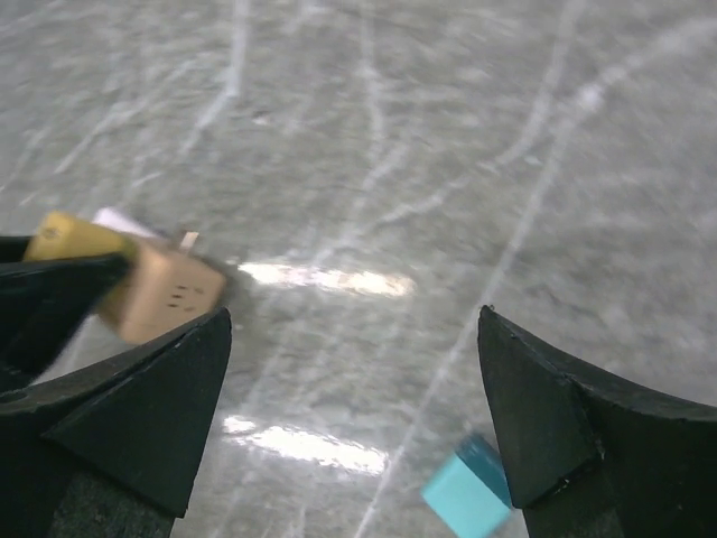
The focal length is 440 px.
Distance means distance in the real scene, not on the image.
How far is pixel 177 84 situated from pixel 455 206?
257 mm

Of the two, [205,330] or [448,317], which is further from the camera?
[448,317]

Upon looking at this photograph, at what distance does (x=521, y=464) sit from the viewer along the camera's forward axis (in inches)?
4.14

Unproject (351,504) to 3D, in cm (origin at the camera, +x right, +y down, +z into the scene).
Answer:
(-1.0, 15.1, 27.7)

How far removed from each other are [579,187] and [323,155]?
6.92 inches

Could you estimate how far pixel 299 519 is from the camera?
284 mm

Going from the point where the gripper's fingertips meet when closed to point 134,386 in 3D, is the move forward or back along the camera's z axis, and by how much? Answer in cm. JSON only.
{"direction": "back", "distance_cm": 5.9}

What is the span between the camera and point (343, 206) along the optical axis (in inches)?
12.30

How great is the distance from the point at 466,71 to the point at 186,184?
22.9 centimetres

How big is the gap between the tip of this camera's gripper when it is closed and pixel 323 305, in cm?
15.7

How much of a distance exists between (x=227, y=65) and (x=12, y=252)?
0.215 metres

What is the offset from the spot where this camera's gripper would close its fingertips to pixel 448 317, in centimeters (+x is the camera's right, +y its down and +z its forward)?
(5.8, 1.4, 13.3)

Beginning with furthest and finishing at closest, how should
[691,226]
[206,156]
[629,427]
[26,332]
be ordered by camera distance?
[206,156] > [691,226] > [26,332] > [629,427]

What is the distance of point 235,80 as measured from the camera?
0.353 m

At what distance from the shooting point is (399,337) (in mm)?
287

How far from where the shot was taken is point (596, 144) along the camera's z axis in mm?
278

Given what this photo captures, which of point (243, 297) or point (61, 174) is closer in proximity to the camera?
point (243, 297)

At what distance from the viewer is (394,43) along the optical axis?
0.324m

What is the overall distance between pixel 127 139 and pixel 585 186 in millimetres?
359

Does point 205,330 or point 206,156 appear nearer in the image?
point 205,330

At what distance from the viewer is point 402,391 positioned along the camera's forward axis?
281 millimetres

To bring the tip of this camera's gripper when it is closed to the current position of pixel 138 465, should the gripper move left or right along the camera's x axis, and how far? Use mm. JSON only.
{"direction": "left", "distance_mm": 43}

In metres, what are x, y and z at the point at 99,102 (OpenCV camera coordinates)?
(-0.237, -0.146, 0.386)

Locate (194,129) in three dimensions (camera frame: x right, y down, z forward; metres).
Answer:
(-0.140, -0.111, 0.355)

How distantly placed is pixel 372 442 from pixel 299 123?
0.233 metres

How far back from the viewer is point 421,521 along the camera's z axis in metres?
0.266

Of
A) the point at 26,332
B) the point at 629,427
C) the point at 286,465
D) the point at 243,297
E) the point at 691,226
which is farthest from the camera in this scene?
the point at 243,297
